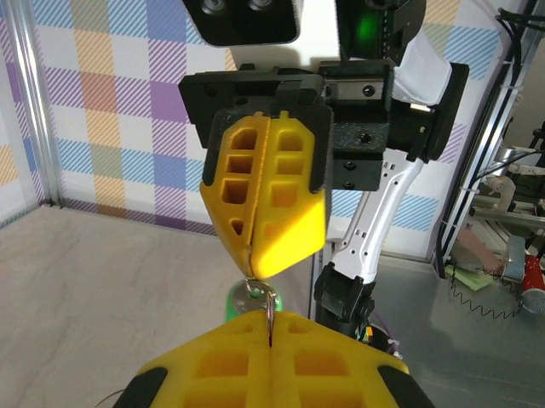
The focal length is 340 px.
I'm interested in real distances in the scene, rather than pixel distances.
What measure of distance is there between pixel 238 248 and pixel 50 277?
0.667m

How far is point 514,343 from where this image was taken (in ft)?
2.018

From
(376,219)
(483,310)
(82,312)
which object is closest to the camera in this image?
(376,219)

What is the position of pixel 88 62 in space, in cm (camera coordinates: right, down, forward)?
(-41.8, -33.3, 77.2)

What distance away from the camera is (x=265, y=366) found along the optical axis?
6.4cm

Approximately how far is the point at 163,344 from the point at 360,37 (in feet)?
1.672

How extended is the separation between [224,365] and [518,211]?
1384mm

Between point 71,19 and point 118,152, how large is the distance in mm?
310

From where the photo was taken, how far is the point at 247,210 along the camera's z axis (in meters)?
0.126

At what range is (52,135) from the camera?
857 millimetres

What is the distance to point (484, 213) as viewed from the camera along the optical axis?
1.113 m

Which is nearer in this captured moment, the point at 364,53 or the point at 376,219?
the point at 364,53

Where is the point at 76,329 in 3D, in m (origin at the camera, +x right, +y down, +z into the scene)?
(-0.312, 0.203, 0.539)

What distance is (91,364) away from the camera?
1.603ft

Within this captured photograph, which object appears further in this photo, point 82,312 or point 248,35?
point 82,312

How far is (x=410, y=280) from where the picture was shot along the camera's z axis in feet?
2.473

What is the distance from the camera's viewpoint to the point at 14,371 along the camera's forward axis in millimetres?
465
